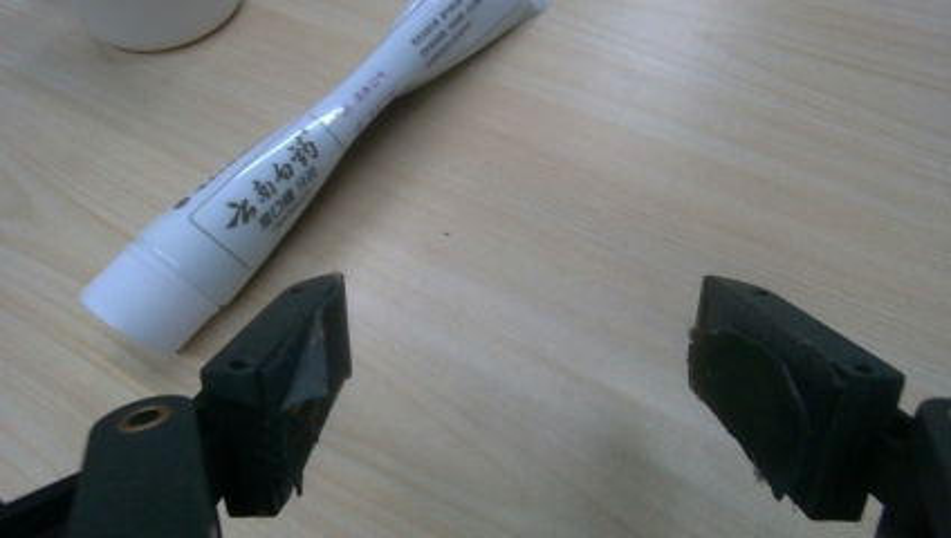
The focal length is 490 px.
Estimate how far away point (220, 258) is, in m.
0.133
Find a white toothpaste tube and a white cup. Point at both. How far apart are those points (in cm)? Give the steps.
White toothpaste tube: at (180, 272), depth ≈ 12.8 cm
White cup: at (140, 25), depth ≈ 19.4 cm
Gap in the image plane ≈ 11.4 cm
Depth gap = 19.4 − 12.8 = 6.6 cm
Straight-line distance = √(gap in the image plane² + depth gap²) = √(11.4² + 6.6²) = 13.2 cm
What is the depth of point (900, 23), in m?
0.201
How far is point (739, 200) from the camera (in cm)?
16.1
